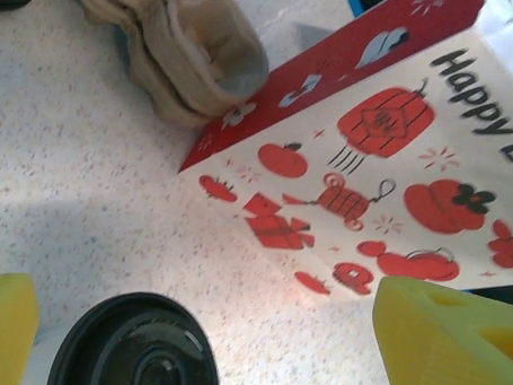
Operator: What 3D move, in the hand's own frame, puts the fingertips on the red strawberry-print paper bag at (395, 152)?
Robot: Move 5.0 inches to the right, 2.8 inches down and 7.5 inches forward.
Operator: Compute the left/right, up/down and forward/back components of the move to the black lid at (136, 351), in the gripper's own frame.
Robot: The TCP reaches the black lid at (136, 351) after a tool-frame translation of 1.2 inches to the left, 4.1 inches down and 2.5 inches forward.
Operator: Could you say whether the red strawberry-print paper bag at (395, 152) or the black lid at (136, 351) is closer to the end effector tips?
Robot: The black lid sits closer.
